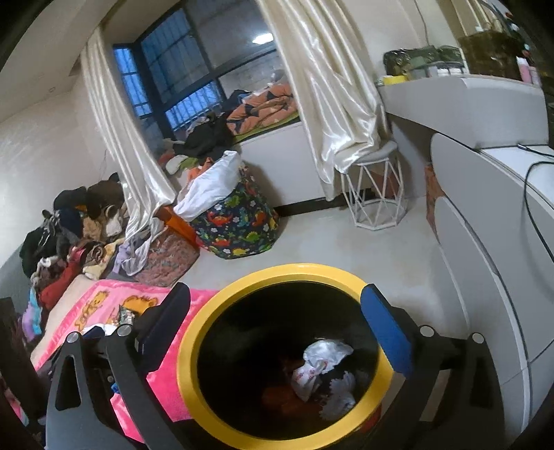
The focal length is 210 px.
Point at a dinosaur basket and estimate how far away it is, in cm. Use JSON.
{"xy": [239, 227], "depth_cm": 121.9}
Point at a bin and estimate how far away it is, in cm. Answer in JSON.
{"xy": [272, 313], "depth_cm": 33.5}
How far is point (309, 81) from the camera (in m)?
0.922
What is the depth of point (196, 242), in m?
1.716
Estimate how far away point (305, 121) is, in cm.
102.6
